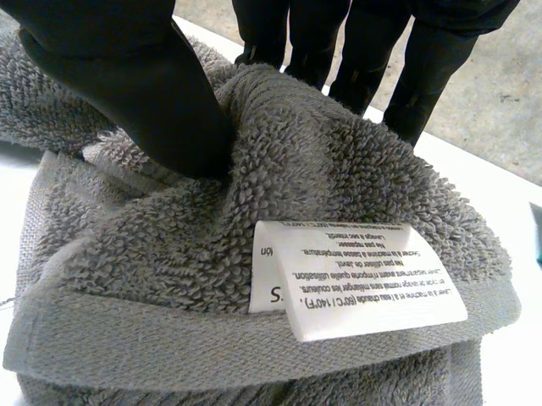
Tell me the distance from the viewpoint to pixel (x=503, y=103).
0.571 m
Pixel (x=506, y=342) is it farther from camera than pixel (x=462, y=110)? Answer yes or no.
no
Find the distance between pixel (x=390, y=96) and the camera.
0.640 m
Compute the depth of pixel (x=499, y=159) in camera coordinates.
0.604 m
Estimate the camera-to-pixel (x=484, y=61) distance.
0.560 m
